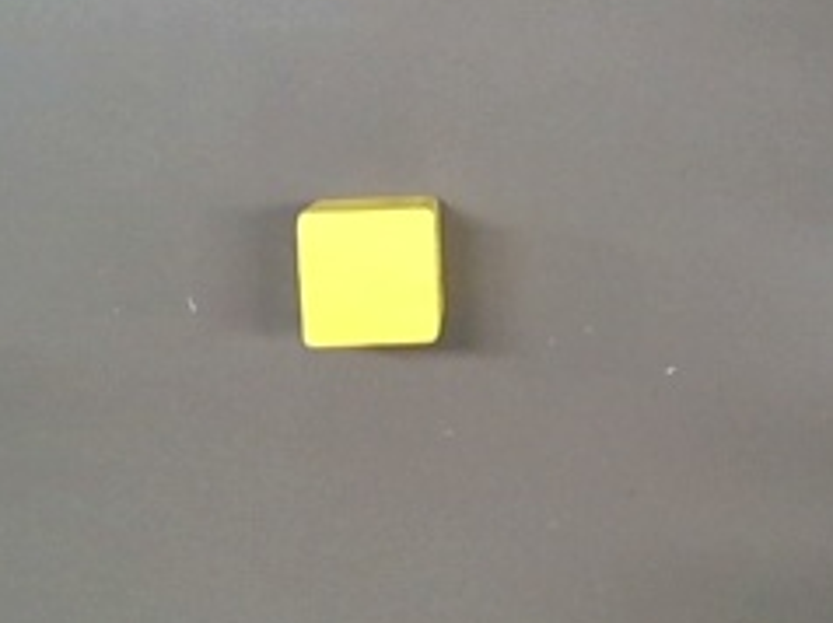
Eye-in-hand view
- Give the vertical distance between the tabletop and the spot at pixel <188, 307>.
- ~0.0 in
